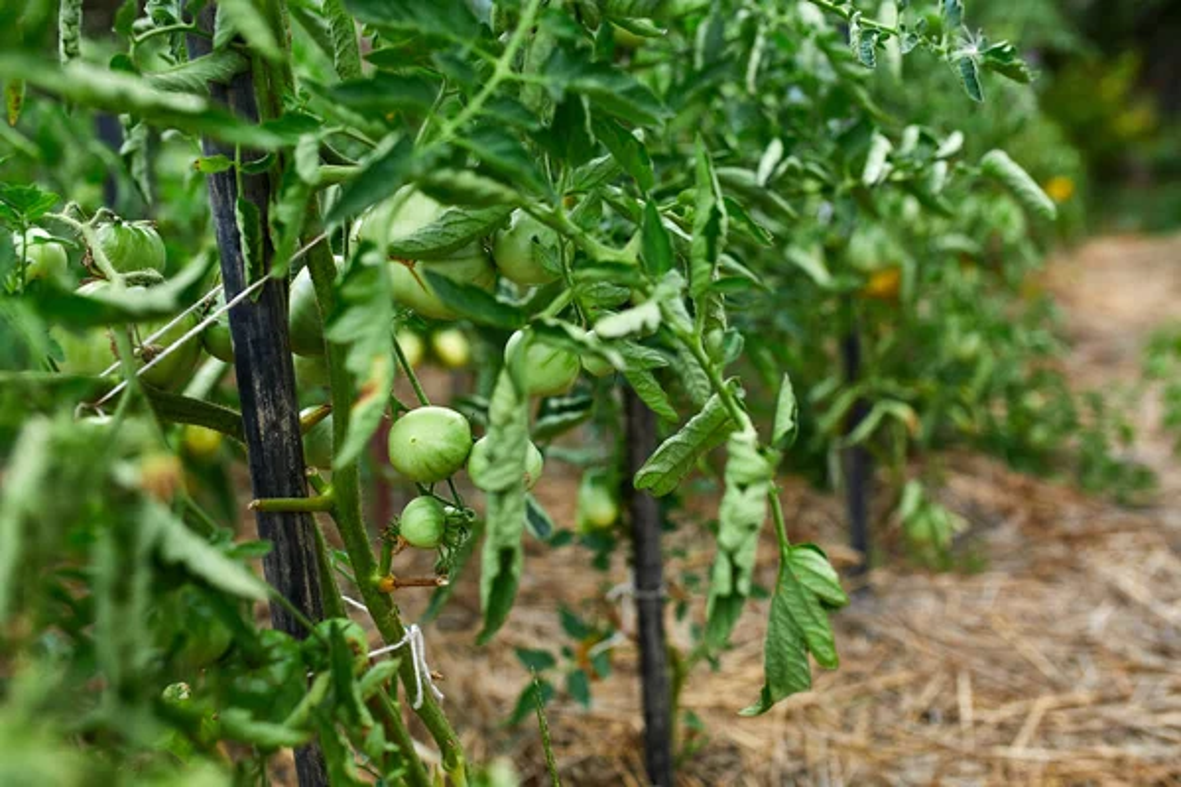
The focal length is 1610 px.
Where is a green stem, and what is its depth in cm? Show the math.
Location: (359, 528)
Endpoints: (311, 217), (457, 784)
Apparent size = sqrt((457 - 311)^2 + (784 - 217)^2) = 585 px
Actual size: about 38.3 cm
Distance = focal length * actual size / apparent size = 1610 * 38.3 / 585 = 105.4 cm
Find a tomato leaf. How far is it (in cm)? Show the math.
Location: (504, 498)
Endpoints: (491, 638), (520, 353)
Apparent size = sqrt((520 - 491)^2 + (638 - 353)^2) = 286 px
Actual size: about 15.4 cm
Distance = focal length * actual size / apparent size = 1610 * 15.4 / 286 = 86.7 cm
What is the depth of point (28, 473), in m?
0.737
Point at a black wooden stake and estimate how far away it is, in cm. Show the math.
Location: (857, 455)
Endpoints: (851, 309), (861, 575)
Apparent size = sqrt((861 - 851)^2 + (575 - 309)^2) = 266 px
Actual size: about 42.8 cm
Distance = focal length * actual size / apparent size = 1610 * 42.8 / 266 = 259.1 cm
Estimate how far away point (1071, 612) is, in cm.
254.8
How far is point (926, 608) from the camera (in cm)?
255.9
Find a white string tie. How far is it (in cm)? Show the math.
Location: (197, 327)
Endpoints: (91, 406), (325, 235)
Apparent size = sqrt((325 - 91)^2 + (406 - 235)^2) = 290 px
Actual size: about 18.6 cm
Distance = focal length * actual size / apparent size = 1610 * 18.6 / 290 = 103.3 cm
